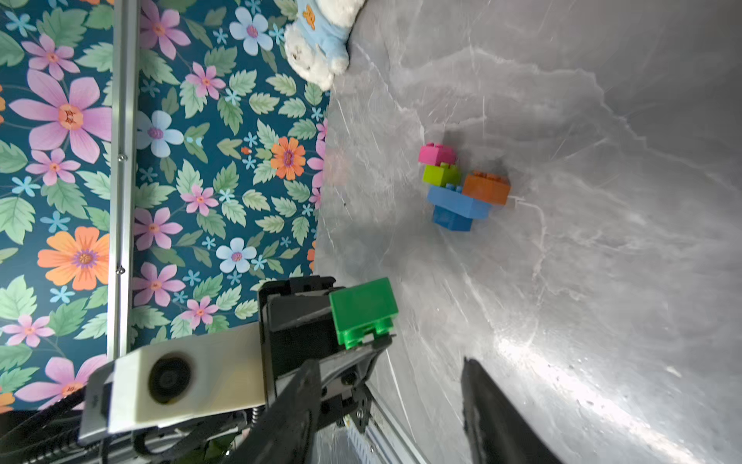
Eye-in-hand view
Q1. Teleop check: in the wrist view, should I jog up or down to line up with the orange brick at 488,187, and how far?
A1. 0.010 metres up

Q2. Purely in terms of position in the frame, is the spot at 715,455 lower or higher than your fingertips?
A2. lower

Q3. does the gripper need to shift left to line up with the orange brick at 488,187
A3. no

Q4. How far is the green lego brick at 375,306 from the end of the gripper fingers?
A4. 0.045 metres

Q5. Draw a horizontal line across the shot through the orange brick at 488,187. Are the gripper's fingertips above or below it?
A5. below

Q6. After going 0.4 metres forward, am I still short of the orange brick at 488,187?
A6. no

